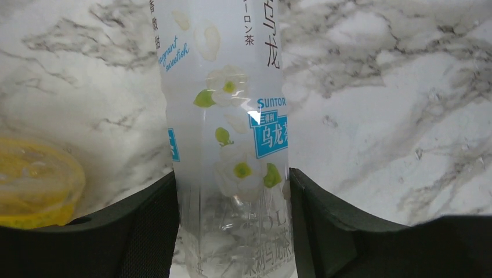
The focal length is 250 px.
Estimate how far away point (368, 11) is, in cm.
17.2
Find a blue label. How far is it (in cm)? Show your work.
Position in the image: (270, 128)
Edges: (266, 111), (275, 151)
Size in the image = √((275 - 266)² + (151 - 111)²) = 41 px
Actual size ≈ 1.9 cm
Depth = focal length · actual size / size in the image = 250 · 1.9 / 41 = 11.6 cm
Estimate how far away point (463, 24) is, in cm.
18.3
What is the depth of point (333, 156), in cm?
18.4
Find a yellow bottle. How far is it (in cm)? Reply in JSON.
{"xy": [42, 173], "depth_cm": 12.0}
